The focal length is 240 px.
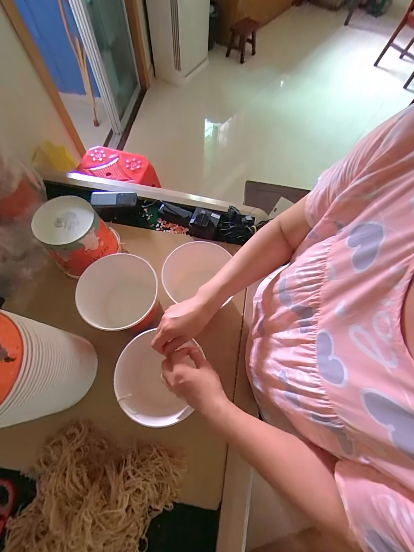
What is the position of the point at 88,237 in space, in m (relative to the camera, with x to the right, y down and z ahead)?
(-0.263, -0.084, 0.524)

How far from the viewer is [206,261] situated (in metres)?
0.658

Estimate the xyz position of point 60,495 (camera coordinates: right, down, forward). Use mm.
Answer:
(-253, 379, 408)

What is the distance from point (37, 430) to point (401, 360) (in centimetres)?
67.0

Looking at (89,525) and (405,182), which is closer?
(405,182)

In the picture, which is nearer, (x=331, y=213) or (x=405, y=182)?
(x=405, y=182)

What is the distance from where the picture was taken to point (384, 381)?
0.682 feet

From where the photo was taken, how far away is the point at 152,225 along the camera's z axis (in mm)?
721

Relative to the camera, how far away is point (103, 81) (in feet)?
6.472

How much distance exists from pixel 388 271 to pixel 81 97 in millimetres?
2683

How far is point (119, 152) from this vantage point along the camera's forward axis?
1026 millimetres

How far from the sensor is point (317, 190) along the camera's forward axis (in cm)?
32.8

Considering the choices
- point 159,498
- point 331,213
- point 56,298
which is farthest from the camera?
point 56,298

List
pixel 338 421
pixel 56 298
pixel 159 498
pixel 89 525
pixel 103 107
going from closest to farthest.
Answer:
pixel 338 421
pixel 89 525
pixel 159 498
pixel 56 298
pixel 103 107

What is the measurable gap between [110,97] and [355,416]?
8.792 ft

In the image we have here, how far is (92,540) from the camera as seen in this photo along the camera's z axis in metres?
0.366

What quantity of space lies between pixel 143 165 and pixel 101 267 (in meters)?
0.700

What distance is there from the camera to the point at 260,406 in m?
0.532

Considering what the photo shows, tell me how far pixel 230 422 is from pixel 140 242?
0.520 meters

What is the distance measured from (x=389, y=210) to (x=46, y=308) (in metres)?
0.758

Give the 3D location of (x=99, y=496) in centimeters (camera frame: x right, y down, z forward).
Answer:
(-18.1, 36.9, 39.6)

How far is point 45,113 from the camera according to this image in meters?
1.158

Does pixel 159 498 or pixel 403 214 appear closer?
pixel 403 214
